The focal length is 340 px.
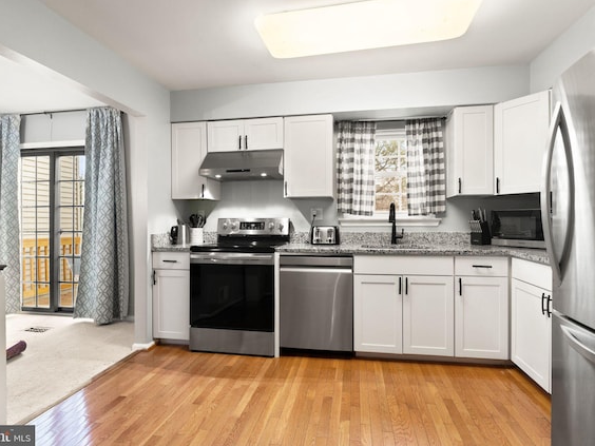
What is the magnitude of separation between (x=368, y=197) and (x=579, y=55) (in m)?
1.87

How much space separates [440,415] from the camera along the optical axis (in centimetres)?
200

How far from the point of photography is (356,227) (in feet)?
11.5

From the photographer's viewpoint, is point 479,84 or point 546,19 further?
point 479,84

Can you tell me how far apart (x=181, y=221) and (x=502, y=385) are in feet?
10.6

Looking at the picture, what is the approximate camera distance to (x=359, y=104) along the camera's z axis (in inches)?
123

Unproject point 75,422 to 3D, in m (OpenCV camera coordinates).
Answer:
(-1.28, 1.15, 1.96)

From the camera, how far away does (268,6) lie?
83.6 inches

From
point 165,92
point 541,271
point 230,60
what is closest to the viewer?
point 541,271

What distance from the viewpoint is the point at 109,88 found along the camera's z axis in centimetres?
267

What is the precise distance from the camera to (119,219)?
388 cm

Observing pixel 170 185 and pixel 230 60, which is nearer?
pixel 230 60

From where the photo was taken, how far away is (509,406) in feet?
6.87

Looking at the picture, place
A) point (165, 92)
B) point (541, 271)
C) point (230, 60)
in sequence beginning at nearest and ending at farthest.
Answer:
point (541, 271) < point (230, 60) < point (165, 92)

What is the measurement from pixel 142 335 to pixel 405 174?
9.84 ft

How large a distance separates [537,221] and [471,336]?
3.31 ft

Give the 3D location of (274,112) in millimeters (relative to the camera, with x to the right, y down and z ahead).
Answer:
(-220, -1075, 3288)

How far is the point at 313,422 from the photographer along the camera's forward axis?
1944mm

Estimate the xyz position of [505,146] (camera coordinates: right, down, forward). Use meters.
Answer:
(1.74, -0.64, 2.82)

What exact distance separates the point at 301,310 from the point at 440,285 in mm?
1161

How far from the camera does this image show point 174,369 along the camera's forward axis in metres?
2.68

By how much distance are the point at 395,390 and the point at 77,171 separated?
4361 mm

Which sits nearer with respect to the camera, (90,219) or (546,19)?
(546,19)
